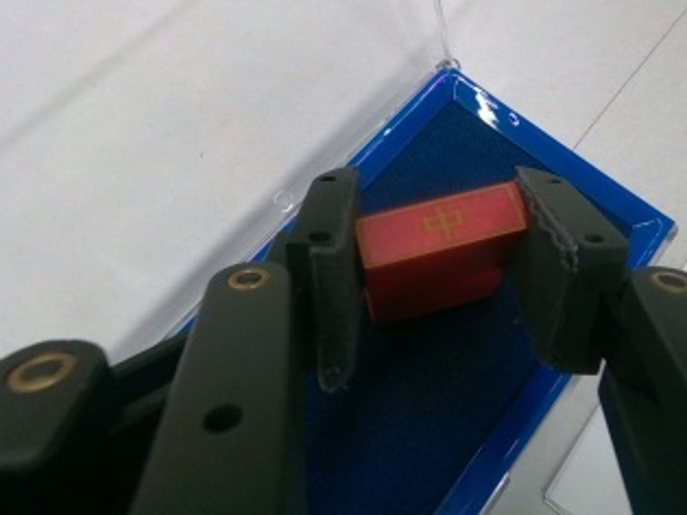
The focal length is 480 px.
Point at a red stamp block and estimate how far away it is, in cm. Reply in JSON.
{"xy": [437, 247], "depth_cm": 9.4}
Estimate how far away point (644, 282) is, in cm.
7.5
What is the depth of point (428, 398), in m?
0.12
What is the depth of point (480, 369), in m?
0.12
